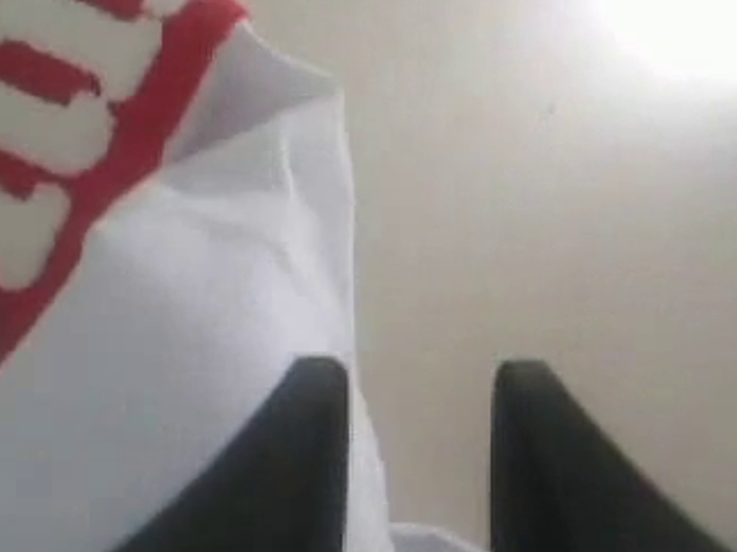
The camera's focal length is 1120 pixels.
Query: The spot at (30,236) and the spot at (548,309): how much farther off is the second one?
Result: roughly 22.8 cm
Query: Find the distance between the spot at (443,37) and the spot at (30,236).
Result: roughly 29.3 cm
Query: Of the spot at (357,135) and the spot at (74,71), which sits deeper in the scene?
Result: the spot at (357,135)
